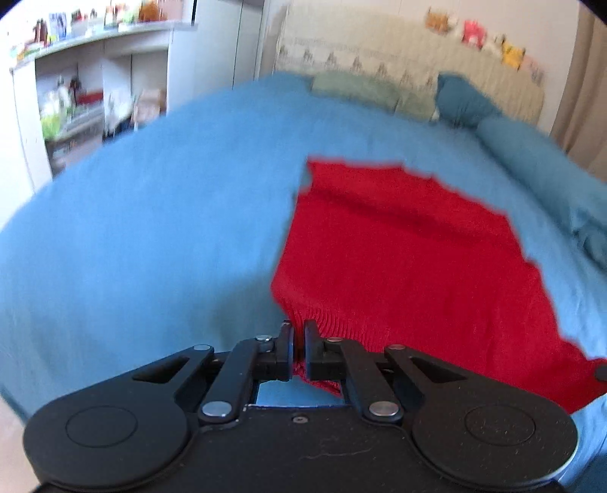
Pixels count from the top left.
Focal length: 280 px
[request] From where this photo was taken, how far away is the blue bedsheet at (132, 235)?
[reply] 305 mm
[request] What's the straight distance from the pale headboard at (379, 49) over to the blue bedsheet at (132, 235)?
[reply] 1691 mm
[request] Is pixel (474, 206) or the pale headboard at (379, 49) the nearer one?
[reply] pixel (474, 206)
[request] I'd like the distance from the camera to pixel (138, 339).
[reply] 220 mm
